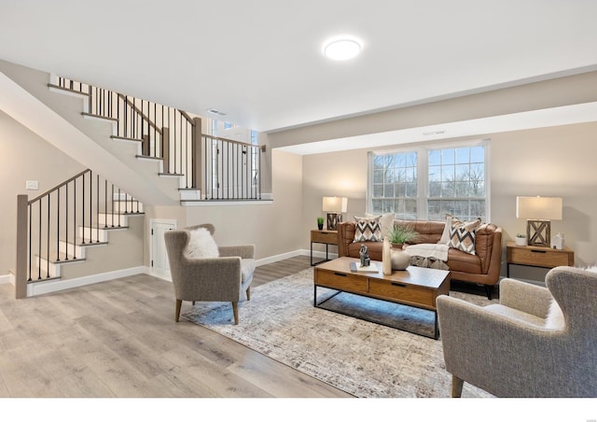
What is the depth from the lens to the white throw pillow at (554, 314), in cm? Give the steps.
Opposite edges: (553, 298), (546, 329)
Real span across the view ≈ 14.9 cm
Span in the image = sqrt((553 - 546)^2 + (329 - 298)^2) = 32 px
Focal length ≈ 280 px
Distance from the camera = focal length * real span / span in the image = 280 * 14.9 / 32 = 130.4 cm
